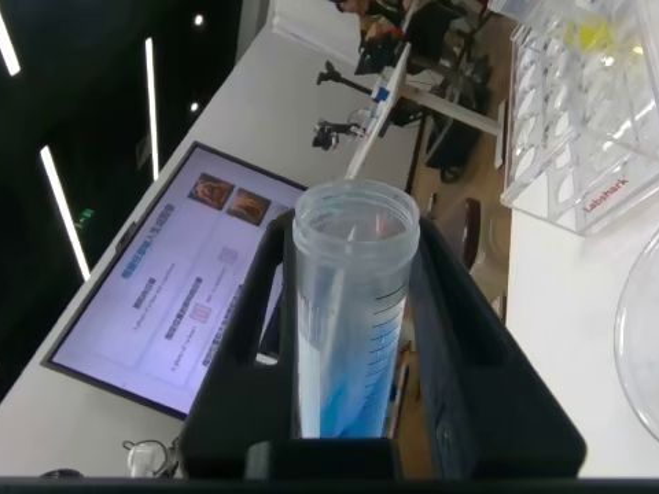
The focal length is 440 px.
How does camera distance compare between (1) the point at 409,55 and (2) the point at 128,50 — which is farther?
(2) the point at 128,50

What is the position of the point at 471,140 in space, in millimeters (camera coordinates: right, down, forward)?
(950, -714, 3003)

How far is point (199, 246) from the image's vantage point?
3.069 meters

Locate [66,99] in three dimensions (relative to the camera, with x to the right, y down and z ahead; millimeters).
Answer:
(-2584, -1451, 4231)

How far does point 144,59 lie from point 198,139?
1970mm

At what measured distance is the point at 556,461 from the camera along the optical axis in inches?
3.02

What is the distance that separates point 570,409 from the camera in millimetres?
286

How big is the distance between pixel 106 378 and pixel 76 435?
395 millimetres

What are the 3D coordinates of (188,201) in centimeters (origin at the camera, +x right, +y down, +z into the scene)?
(-103.0, -33.7, 320.3)

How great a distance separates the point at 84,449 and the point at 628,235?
9.824ft

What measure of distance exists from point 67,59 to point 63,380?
3089 mm

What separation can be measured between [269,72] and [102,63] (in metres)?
1.752

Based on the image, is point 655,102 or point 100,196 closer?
point 655,102

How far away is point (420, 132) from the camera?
4.751 metres

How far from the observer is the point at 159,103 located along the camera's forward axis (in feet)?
17.904

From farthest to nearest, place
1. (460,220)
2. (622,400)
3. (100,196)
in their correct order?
(100,196), (460,220), (622,400)

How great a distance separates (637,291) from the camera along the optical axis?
0.140 m

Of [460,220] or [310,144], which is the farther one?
[310,144]

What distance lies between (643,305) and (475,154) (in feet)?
9.827

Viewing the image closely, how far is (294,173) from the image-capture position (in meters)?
3.883

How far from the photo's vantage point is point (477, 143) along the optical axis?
2991 millimetres

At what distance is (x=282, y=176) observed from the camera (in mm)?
3837

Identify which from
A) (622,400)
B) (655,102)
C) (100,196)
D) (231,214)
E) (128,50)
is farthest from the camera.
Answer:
(100,196)
